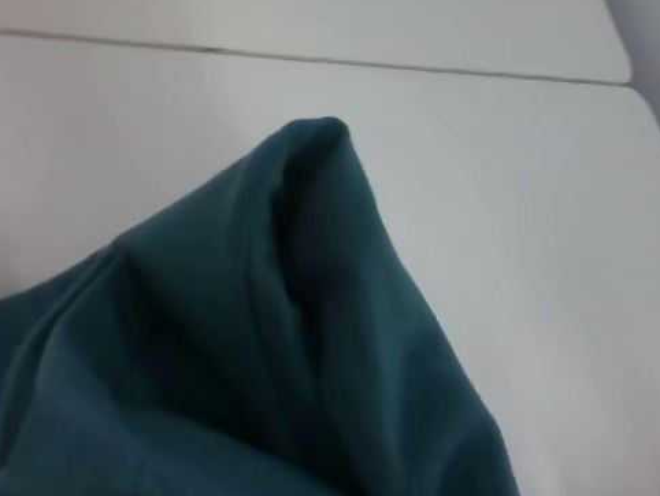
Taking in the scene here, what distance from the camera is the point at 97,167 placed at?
1.225 ft

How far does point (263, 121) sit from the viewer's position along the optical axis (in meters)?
0.448

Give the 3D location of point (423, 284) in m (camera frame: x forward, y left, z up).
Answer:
(0.478, -0.054, -0.021)

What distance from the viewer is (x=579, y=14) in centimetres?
73.0

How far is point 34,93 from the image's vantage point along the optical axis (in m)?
0.367

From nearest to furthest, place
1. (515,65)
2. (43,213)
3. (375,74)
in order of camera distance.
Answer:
(43,213) → (375,74) → (515,65)

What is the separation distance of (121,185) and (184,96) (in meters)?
0.068

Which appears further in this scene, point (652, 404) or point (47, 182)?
point (652, 404)

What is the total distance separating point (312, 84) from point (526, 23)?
0.850 ft

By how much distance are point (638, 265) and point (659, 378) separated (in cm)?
8.8

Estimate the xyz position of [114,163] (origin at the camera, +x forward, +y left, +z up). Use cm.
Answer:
(38.0, 9.9, 3.9)

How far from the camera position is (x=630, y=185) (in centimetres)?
67.3

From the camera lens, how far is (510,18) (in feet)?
2.138

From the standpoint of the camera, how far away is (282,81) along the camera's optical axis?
0.469 m

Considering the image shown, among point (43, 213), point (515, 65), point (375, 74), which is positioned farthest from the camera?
point (515, 65)

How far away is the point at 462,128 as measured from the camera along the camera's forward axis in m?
0.559

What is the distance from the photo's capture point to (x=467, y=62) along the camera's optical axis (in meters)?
0.592

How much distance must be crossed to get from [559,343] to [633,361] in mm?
78

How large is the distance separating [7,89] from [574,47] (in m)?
0.494

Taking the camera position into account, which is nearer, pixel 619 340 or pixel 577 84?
pixel 619 340

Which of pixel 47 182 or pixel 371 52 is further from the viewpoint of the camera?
pixel 371 52

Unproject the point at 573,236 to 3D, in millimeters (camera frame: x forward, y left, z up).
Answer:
(593, -170, 8)

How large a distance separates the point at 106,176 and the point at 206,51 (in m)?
0.107
